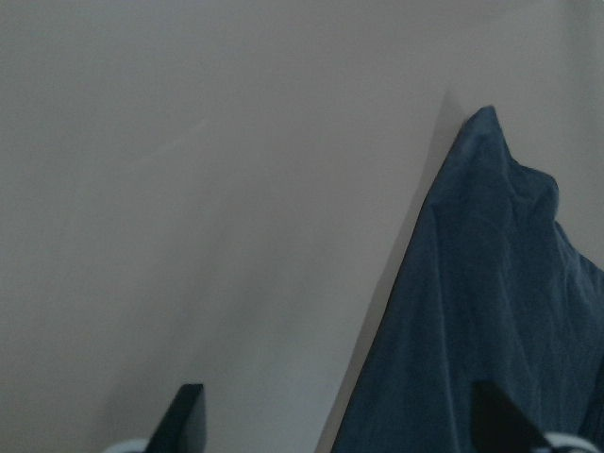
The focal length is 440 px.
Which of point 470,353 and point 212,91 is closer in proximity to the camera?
point 212,91

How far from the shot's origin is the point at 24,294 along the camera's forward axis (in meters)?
0.17

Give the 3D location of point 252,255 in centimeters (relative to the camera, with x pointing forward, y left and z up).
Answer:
(23.3, 2.7, -1.4)

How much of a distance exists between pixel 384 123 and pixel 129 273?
20.3 cm

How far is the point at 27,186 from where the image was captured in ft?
0.60

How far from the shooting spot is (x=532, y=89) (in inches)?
16.83

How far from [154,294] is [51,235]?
5.0cm

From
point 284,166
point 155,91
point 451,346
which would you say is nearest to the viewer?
point 155,91

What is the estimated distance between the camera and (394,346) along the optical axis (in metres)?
0.27

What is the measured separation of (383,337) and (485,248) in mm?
118

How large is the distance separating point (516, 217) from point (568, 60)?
0.22 m

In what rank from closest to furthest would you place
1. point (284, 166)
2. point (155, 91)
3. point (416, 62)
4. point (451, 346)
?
point (155, 91) → point (284, 166) → point (451, 346) → point (416, 62)

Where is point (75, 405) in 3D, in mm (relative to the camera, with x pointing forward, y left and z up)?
(176, 91, -71)

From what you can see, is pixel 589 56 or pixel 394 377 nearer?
pixel 394 377

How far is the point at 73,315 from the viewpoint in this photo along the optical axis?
0.18 metres

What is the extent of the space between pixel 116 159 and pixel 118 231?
3.5cm

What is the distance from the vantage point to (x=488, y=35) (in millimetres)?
397

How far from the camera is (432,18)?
36.1 cm

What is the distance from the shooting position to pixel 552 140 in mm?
438

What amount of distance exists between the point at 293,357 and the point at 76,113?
0.16 metres

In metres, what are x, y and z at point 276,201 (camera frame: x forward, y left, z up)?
(0.249, 0.015, 0.016)

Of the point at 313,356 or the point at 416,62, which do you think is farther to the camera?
the point at 416,62

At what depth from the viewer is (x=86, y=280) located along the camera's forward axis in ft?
0.61
